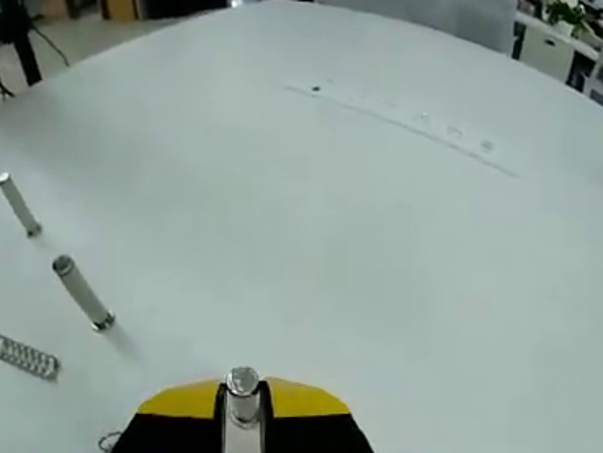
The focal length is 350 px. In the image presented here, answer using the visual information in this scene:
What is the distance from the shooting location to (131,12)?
3.807 m

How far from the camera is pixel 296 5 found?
87.7 cm

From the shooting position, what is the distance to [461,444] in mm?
142

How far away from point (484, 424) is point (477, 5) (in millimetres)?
1016

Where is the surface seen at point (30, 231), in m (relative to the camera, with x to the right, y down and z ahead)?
(-0.213, 0.004, 0.213)

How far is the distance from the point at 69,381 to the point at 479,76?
71.2 centimetres

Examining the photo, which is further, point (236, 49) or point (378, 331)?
point (236, 49)

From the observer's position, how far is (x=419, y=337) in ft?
0.615

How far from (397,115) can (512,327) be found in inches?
10.53

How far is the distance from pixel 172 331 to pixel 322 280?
0.095 metres

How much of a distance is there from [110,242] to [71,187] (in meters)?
0.096

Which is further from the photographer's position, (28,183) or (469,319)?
(28,183)

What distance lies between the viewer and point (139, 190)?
0.262 metres

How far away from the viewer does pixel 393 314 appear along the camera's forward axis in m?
0.197

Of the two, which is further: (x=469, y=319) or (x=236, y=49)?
(x=236, y=49)

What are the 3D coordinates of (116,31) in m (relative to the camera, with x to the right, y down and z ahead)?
(-2.264, -2.584, 3.512)

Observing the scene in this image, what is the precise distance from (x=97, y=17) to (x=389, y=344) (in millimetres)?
6221

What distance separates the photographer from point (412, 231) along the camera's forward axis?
0.247 meters

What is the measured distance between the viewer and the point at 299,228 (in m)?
0.243

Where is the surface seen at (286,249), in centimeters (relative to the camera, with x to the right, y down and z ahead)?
(-1.0, 1.5, 22.8)

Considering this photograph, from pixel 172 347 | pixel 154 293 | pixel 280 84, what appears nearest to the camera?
pixel 172 347

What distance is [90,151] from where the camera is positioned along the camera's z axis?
0.992 feet

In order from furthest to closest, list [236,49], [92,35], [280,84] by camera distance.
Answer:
1. [92,35]
2. [236,49]
3. [280,84]
